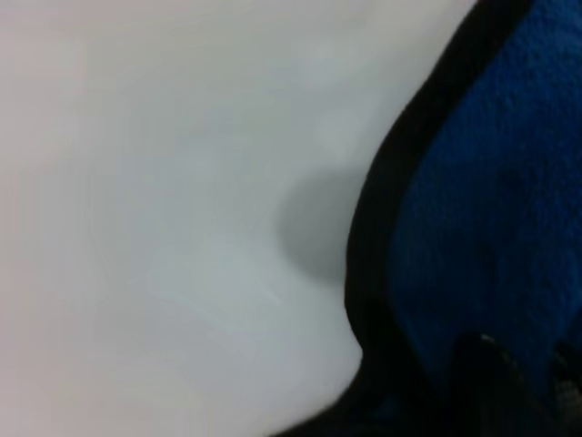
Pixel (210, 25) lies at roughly 13 centimeters from the camera.
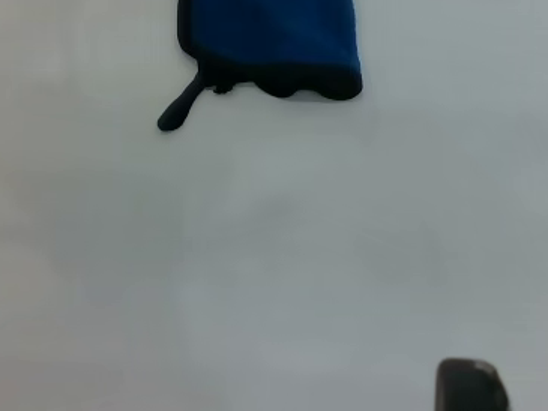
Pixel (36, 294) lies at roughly 50 centimeters from the camera.
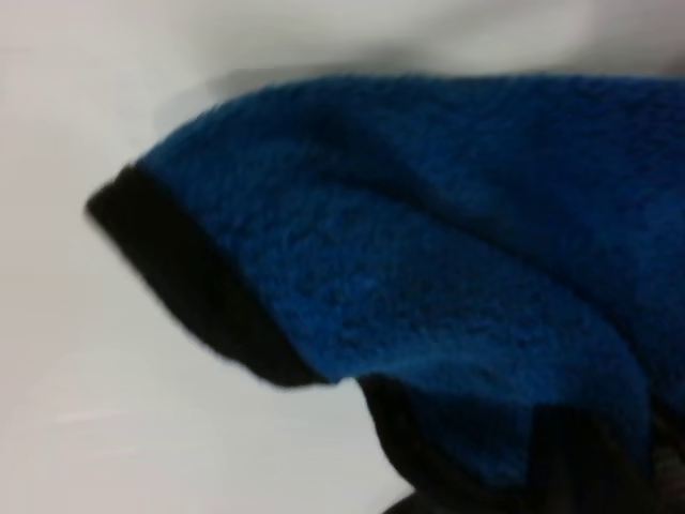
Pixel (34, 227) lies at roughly 14 centimeters from the camera.
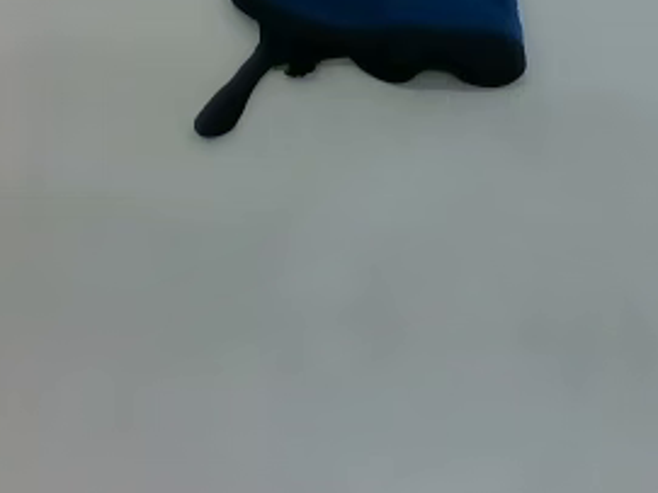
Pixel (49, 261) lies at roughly 53 centimeters from the camera.
